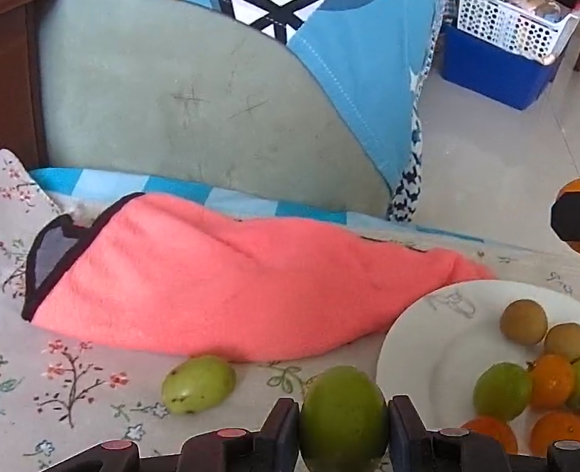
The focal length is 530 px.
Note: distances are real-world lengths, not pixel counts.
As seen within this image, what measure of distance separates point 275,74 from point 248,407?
23.8 centimetres

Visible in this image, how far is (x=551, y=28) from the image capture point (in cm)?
141.5

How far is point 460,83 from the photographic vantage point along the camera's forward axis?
1.706 metres

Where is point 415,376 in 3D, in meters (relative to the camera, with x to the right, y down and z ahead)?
(0.066, 0.074, 0.269)

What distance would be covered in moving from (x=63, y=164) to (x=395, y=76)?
0.308m

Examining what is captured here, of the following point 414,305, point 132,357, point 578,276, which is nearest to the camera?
point 132,357

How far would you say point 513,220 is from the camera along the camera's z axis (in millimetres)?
1056

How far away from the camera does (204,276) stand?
11.70 inches

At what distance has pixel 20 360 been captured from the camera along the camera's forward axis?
0.264 metres

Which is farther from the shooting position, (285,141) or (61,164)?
(61,164)

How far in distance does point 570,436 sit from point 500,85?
162.9 centimetres

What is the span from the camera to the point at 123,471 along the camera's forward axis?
3.35 inches

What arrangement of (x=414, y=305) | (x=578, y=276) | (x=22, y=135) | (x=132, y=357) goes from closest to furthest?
(x=132, y=357) < (x=414, y=305) < (x=578, y=276) < (x=22, y=135)

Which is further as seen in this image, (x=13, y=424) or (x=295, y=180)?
(x=295, y=180)

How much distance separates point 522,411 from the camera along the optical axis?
24.3cm

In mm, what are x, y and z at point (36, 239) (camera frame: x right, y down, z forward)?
(-181, 0, 349)

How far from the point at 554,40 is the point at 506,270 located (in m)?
1.398

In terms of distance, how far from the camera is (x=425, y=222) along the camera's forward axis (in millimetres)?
998

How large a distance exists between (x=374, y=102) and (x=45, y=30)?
285mm

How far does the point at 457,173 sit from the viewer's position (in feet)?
3.872

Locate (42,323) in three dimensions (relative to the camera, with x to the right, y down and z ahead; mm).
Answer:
(-135, 44, 265)

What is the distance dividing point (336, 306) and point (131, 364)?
0.119 m

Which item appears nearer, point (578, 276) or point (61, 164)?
point (578, 276)
